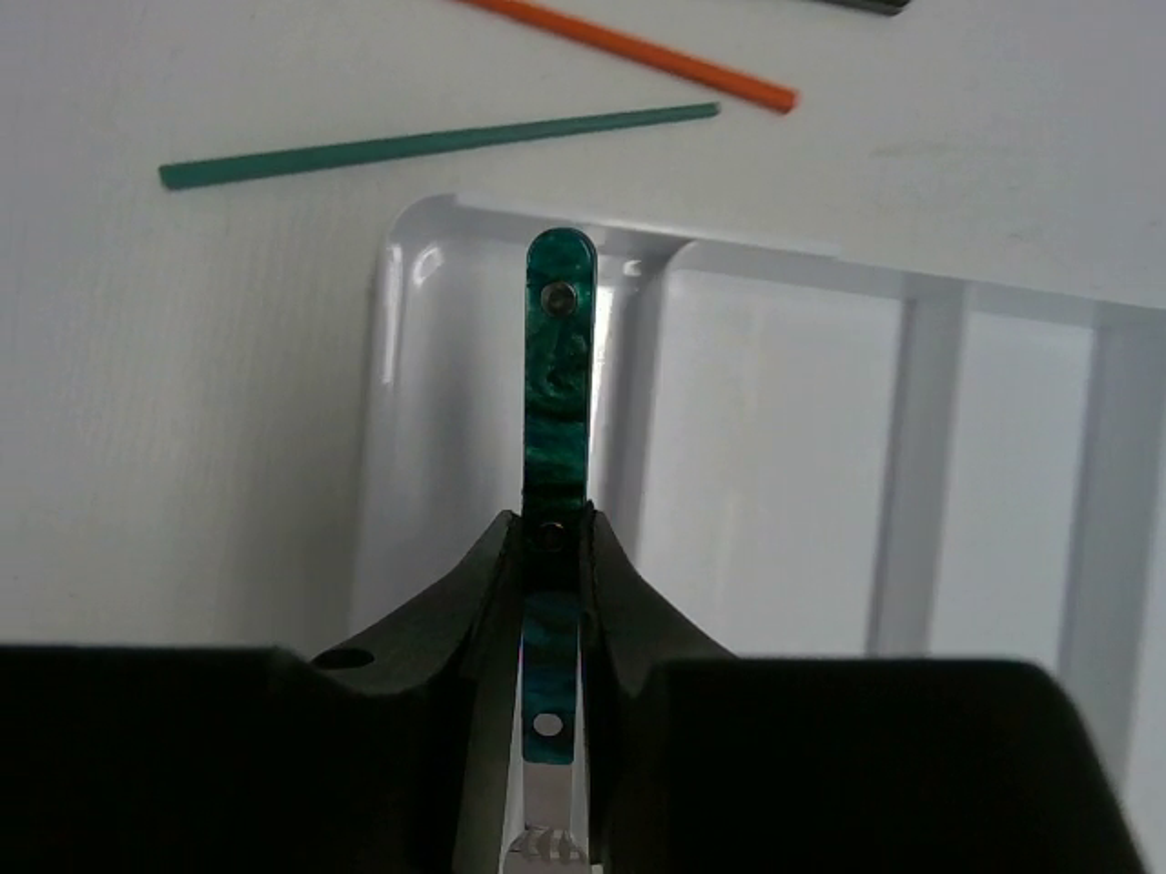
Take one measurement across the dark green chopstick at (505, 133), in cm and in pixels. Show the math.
True span ≈ 19.1 cm
Edges: (161, 178), (718, 106)
Span in pixels = √((718 - 161)² + (178 - 106)²) = 562 px
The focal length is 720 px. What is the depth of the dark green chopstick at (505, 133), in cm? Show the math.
Distance from the camera = focal length · true span / span in pixels = 720 · 19.1 / 562 = 24.5 cm
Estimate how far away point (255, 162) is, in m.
0.235
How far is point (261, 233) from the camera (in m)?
0.236
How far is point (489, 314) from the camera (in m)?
0.243
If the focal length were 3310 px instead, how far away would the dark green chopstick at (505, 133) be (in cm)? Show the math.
Distance from the camera = focal length · true span / span in pixels = 3310 · 19.1 / 562 = 112.5 cm
